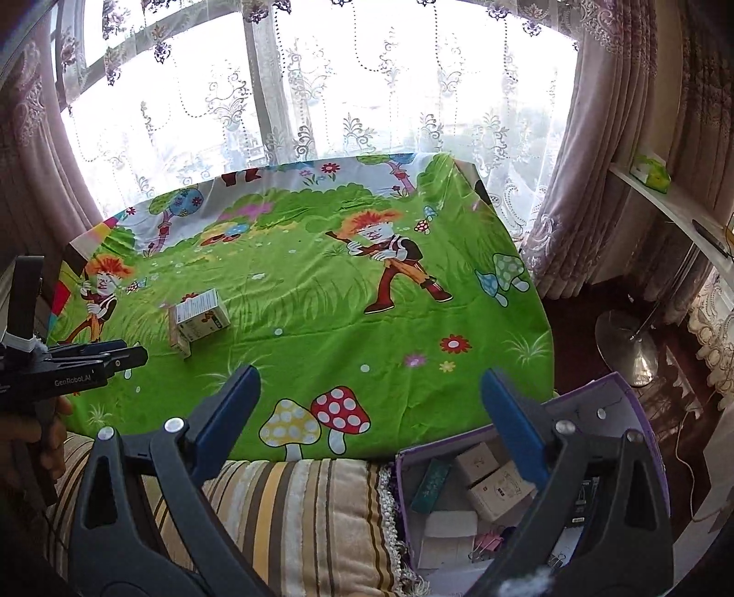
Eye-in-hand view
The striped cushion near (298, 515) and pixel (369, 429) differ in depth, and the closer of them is the striped cushion near (298, 515).
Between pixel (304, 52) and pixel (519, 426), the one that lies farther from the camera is pixel (304, 52).
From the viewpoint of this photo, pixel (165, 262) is 0.478 meters away.
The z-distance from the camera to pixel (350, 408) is 0.268 meters.
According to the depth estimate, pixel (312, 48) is 0.489 meters from the camera.
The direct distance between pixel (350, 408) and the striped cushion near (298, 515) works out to 0.131 meters.
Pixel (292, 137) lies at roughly 0.632 meters from the camera.
